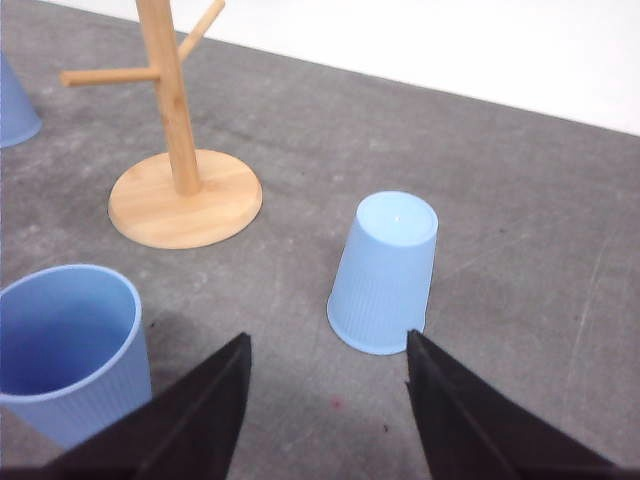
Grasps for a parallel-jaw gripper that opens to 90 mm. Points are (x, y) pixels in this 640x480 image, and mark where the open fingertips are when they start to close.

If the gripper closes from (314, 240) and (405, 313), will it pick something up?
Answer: No

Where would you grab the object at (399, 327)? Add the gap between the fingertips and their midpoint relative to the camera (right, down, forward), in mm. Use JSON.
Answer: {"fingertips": [[332, 243], [445, 270]], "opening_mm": 83, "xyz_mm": [43, 13, 326]}

